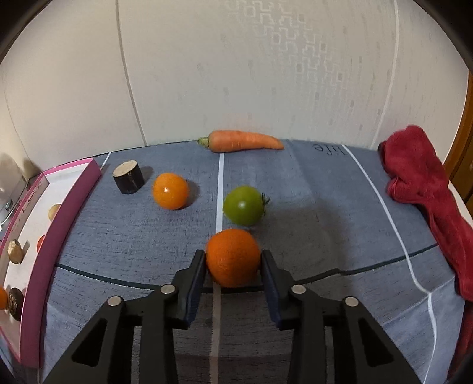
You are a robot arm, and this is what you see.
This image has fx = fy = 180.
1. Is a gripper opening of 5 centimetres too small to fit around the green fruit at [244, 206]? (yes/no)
no
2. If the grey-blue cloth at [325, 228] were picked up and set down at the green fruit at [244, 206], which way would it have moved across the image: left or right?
left
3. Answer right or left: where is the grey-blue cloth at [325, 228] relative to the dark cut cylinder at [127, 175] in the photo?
right
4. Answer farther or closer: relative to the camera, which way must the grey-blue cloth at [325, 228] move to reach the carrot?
farther
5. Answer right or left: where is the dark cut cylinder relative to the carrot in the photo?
left
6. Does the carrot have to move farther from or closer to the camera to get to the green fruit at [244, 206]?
closer
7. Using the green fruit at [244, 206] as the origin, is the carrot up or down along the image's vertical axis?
up
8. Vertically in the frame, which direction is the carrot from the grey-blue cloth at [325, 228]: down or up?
up
